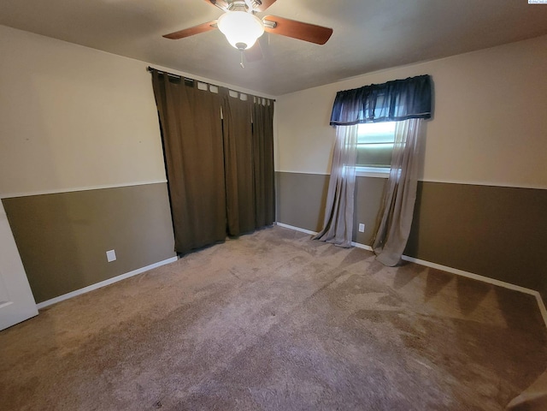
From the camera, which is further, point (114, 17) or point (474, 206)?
point (474, 206)

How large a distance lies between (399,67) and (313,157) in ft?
4.92

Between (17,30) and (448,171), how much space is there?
13.3ft

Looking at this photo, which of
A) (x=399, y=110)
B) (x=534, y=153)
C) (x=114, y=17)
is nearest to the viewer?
(x=114, y=17)

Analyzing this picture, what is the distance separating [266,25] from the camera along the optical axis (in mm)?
1218

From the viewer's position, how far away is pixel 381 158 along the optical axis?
9.07ft

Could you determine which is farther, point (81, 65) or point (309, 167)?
point (309, 167)

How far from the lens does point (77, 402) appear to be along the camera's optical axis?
1.16 metres

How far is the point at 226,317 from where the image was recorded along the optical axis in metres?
1.75

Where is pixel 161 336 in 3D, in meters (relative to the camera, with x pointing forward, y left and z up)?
(1.58, 0.84, -0.98)

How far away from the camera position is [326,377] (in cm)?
128

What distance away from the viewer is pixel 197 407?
1.13 m

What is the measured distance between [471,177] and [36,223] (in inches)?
162

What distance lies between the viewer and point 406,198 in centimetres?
248

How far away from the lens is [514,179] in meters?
1.97

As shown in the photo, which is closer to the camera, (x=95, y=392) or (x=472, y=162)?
(x=95, y=392)

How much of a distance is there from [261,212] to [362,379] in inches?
109

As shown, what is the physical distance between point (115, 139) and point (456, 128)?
3517 mm

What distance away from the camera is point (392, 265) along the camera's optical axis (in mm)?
2518

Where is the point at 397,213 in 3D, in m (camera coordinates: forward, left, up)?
(2.55, -1.50, -0.10)

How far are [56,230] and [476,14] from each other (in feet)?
12.3

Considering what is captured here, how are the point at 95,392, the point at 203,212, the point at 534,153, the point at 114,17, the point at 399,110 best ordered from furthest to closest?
the point at 203,212 → the point at 399,110 → the point at 534,153 → the point at 114,17 → the point at 95,392

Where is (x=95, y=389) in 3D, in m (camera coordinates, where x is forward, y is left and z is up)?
(1.23, 1.04, -1.07)
